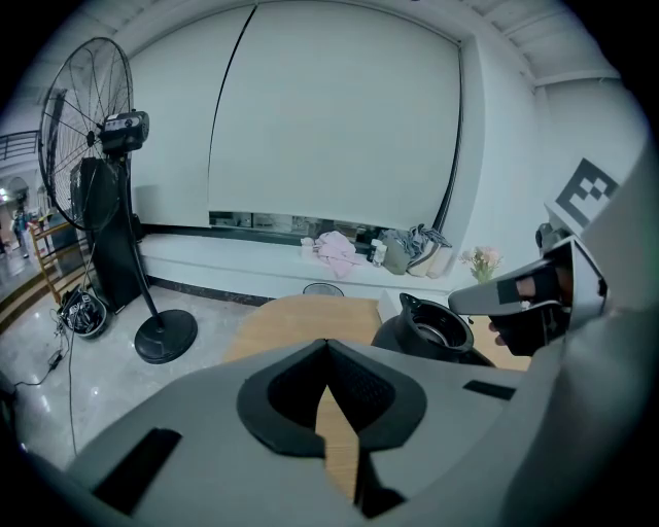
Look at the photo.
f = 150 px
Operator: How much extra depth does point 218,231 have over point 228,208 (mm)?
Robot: around 178 mm
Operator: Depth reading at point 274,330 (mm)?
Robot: around 359 mm
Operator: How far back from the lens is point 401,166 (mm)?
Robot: around 848 mm
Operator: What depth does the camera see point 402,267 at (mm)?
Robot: around 907 mm
